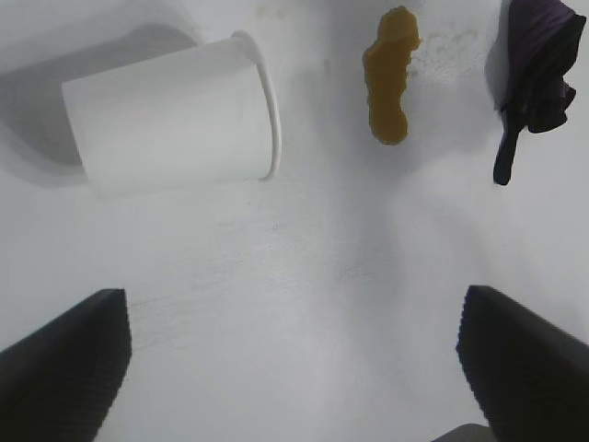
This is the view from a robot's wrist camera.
Along the camera's viewing axis, pixel [400, 292] is 332 millimetres out.
Along the camera's viewing axis, pixel [338, 88] is 277 millimetres out.
Along the camera's viewing axis, pixel [186, 332] is 255 millimetres out.
Along the camera's viewing axis, pixel [373, 111] is 290 millimetres out.
Along the camera's viewing axis, pixel [68, 389] is 94 millimetres out.
Along the camera's viewing axis, pixel [303, 134] is 271 millimetres out.
